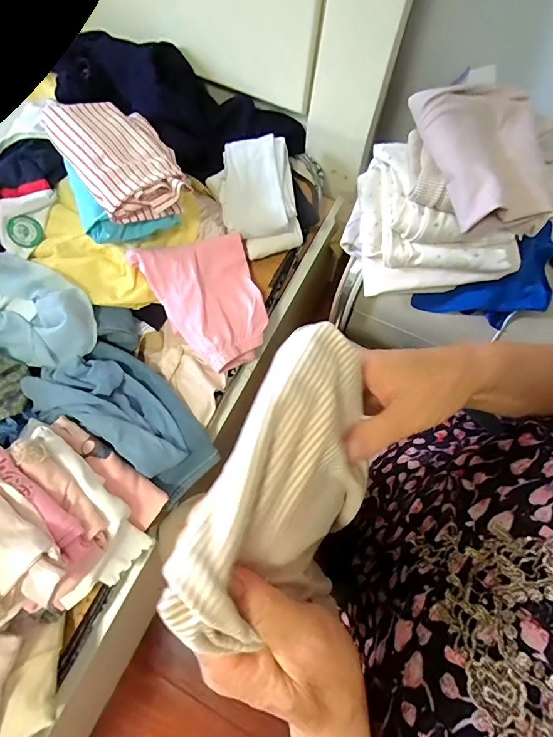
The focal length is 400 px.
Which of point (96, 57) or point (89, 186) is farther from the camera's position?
point (96, 57)

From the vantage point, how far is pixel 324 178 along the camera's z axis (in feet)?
2.604

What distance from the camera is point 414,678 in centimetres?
23.7

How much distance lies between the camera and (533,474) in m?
0.257

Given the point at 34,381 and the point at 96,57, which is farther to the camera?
the point at 96,57

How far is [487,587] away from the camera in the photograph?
23.9 centimetres

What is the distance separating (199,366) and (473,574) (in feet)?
1.642

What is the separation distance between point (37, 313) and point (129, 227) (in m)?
0.189

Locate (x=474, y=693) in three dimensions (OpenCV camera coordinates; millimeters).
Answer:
(104, 171, 213)

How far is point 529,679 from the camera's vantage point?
202 mm

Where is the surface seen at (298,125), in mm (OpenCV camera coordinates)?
(41, -462, 769)

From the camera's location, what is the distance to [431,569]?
0.886ft

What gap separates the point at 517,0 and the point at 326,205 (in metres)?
0.528

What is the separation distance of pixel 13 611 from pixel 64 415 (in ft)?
0.799

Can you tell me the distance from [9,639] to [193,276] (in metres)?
0.531

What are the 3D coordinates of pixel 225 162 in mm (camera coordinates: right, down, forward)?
(-89, -358, 703)

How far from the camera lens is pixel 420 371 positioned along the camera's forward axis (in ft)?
0.870

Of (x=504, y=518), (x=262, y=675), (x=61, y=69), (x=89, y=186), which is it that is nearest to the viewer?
(x=262, y=675)

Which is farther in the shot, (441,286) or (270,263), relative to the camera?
(270,263)

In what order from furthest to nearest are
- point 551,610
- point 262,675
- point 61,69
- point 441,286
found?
point 61,69, point 441,286, point 551,610, point 262,675

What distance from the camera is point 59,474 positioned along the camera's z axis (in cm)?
51.2

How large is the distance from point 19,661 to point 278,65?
101.8 cm

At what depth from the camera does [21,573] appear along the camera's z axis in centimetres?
42.8
